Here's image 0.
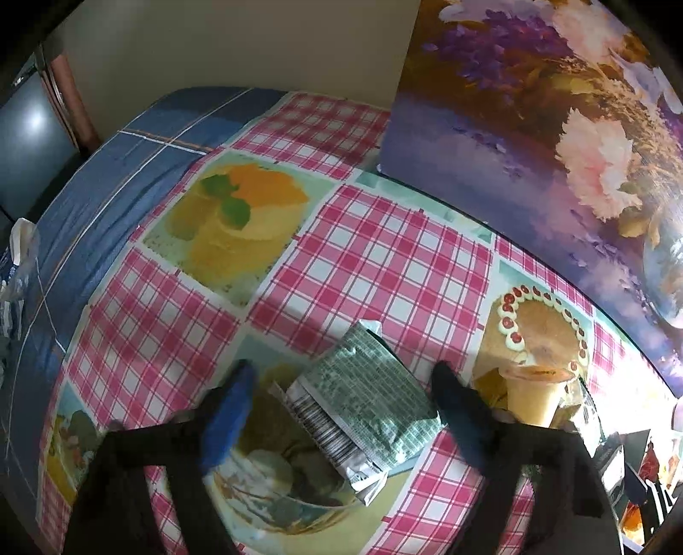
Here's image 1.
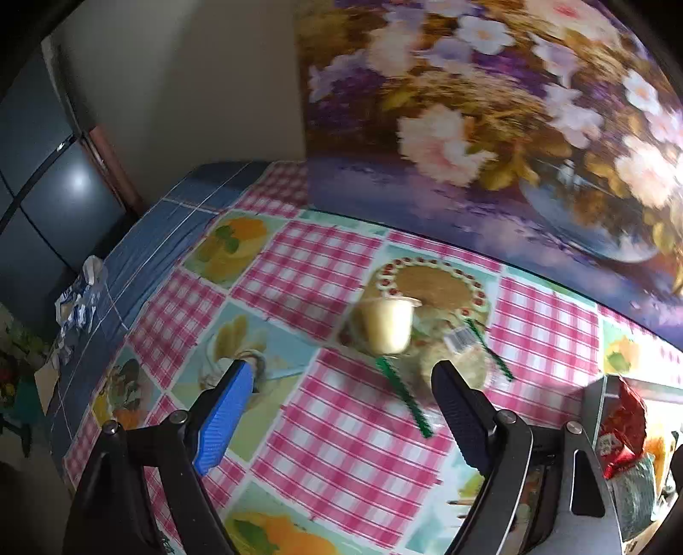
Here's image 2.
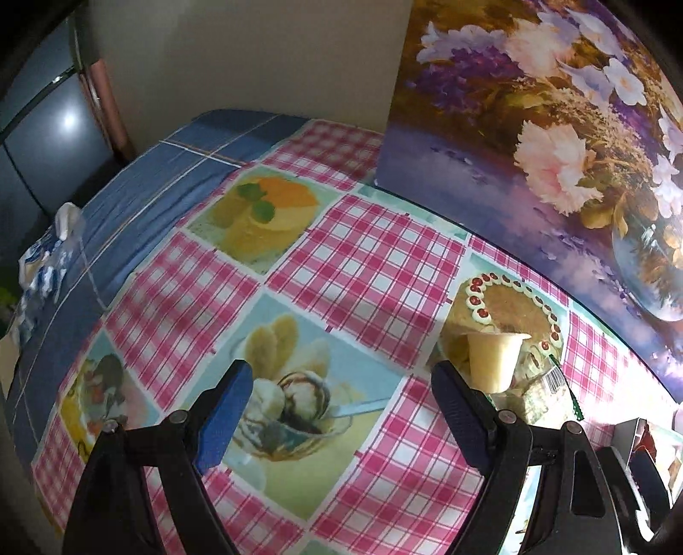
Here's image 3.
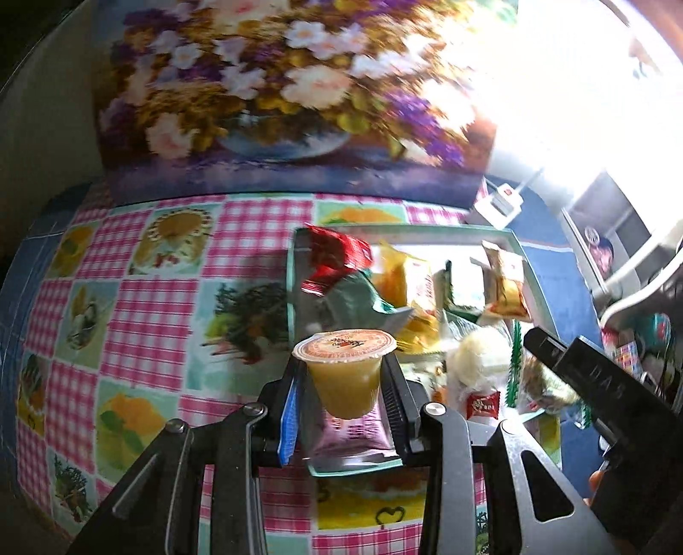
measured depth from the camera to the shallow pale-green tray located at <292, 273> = 0.24 meters
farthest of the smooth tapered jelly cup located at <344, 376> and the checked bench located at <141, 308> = the checked bench
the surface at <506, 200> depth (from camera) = 0.30 meters
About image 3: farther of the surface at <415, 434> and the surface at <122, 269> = the surface at <122, 269>
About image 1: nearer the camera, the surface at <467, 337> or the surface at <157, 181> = the surface at <467, 337>
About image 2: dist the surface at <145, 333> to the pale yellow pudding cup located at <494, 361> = 0.25 meters
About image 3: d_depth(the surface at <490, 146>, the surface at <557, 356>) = 0.16 meters
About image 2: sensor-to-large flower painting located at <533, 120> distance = 0.12 meters
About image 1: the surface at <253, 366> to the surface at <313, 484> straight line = 0.11 meters
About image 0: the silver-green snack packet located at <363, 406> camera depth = 0.10 meters
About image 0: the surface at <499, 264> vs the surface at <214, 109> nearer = the surface at <499, 264>
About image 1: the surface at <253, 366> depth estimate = 0.21 meters
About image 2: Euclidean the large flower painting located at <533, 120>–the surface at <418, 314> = 0.18 meters
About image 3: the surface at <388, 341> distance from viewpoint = 0.12 meters
